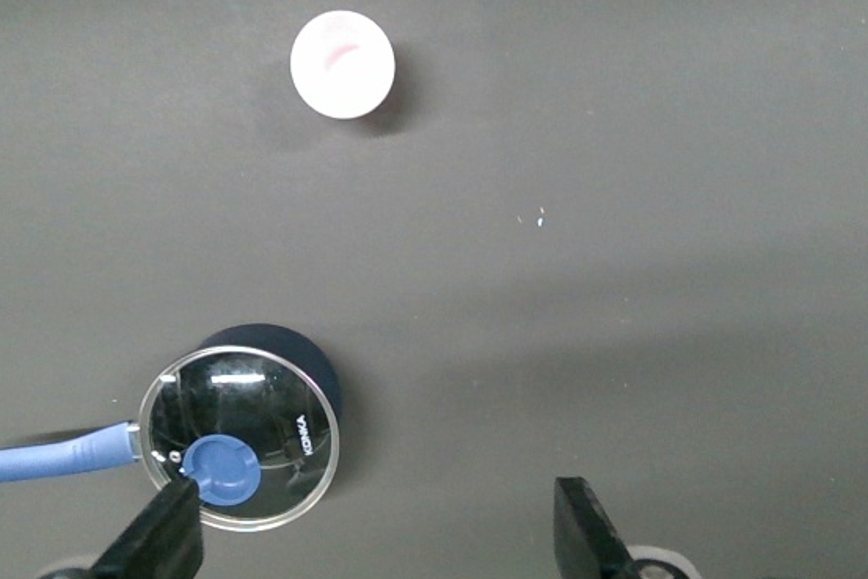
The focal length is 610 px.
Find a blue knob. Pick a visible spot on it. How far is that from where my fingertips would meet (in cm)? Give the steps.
Where the fingertips would meet: pixel (379, 519), depth ~ 16.4 cm
Blue knob: pixel (225, 468), depth ~ 46.4 cm
Ahead = object depth - fingertip depth = 46.4 - 16.4 = 30.0 cm
Right of the fingertips ~ -13.7 cm
Down from the fingertips ~ 7.5 cm
Total distance = sqrt(ahead**2 + right**2 + down**2) = sqrt(30.0**2 + (-13.7)**2 + 7.5**2) = 33.8 cm
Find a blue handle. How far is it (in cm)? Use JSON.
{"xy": [29, 455], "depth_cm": 52.9}
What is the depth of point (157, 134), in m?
0.53
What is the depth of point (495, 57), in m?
0.52
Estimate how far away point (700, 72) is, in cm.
52.4
